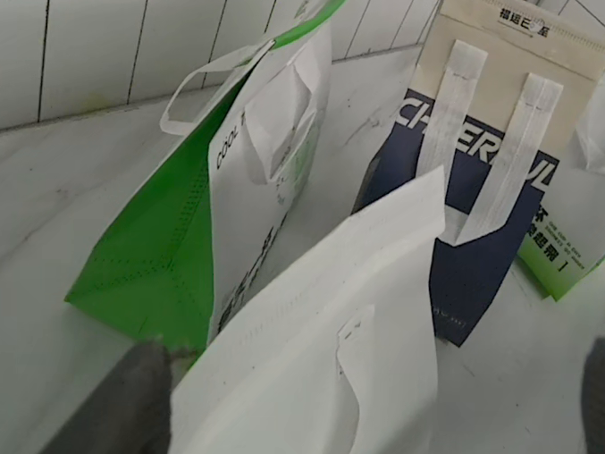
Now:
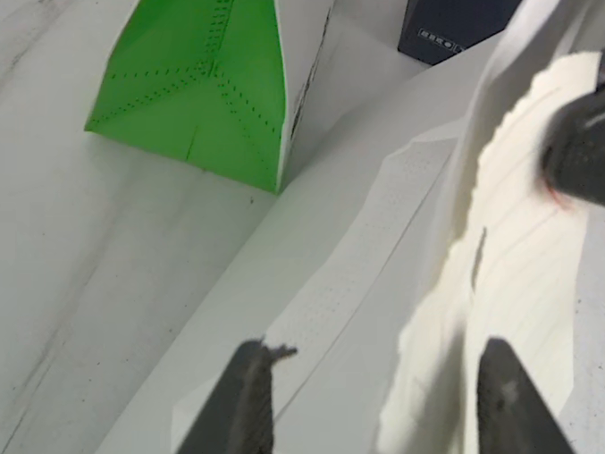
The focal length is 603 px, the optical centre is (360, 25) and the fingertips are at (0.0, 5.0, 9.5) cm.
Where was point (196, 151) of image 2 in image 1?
[145, 330]
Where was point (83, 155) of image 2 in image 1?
[59, 320]
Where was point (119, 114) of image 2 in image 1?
[92, 291]
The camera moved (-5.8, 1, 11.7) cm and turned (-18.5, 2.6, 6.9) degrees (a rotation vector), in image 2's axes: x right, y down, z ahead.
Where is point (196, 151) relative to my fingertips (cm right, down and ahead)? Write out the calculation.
In image 1: (145, 330)
Lens distortion: small, but non-square pixels can throw off triangulation
Estimated depth ≈ 32.2 cm
Right of the camera ≈ -8.8 cm
Down from the camera ≈ 6.3 cm
Offset = (right, down, depth) - fingertips = (-8.8, 6.3, 32.2) - (0.0, 5.0, 9.5) = (-8.8, 1.3, 22.7) cm
Between the fingers? no
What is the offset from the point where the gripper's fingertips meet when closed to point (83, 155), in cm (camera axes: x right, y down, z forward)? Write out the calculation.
In image 1: (59, 320)
Lens distortion: small, but non-square pixels can throw off triangulation
Estimated depth ≈ 31.1 cm
Right of the camera ≈ -14.4 cm
Down from the camera ≈ 6.3 cm
Offset = (right, down, depth) - fingertips = (-14.4, 6.3, 31.1) - (0.0, 5.0, 9.5) = (-14.4, 1.3, 21.6) cm
Between the fingers? no
